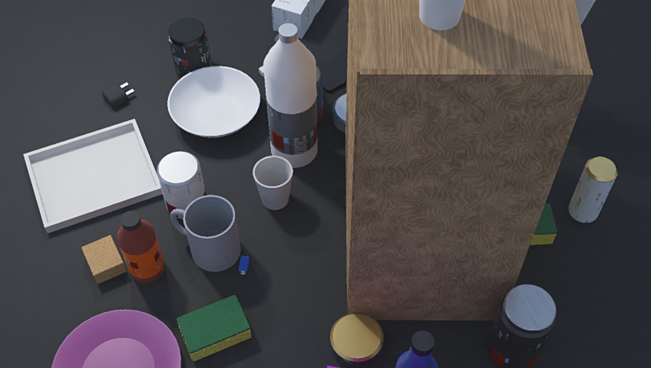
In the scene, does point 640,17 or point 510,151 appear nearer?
point 510,151

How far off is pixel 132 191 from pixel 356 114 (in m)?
0.70

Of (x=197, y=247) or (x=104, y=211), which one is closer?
(x=197, y=247)

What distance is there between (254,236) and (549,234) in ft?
1.68

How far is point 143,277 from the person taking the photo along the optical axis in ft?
4.68

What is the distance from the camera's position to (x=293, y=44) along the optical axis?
1363 mm

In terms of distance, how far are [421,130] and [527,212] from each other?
0.23 metres

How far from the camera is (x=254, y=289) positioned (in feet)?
4.70

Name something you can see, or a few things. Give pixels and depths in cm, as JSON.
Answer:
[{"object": "plug", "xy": [243, 264], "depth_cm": 145.4}, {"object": "sponge", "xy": [214, 327], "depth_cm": 135.2}]

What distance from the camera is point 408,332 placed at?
4.548ft

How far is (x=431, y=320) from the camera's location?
1398mm

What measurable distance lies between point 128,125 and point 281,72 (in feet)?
1.29

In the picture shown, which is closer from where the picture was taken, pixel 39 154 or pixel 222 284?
pixel 222 284

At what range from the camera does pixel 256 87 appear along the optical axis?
1638 mm

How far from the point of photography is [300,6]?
1.73 meters

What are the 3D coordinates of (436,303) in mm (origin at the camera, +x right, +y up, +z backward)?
(177, -190, -1349)

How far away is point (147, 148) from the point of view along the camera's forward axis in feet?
5.28

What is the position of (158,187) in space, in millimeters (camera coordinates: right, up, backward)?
(-302, -6, -1533)
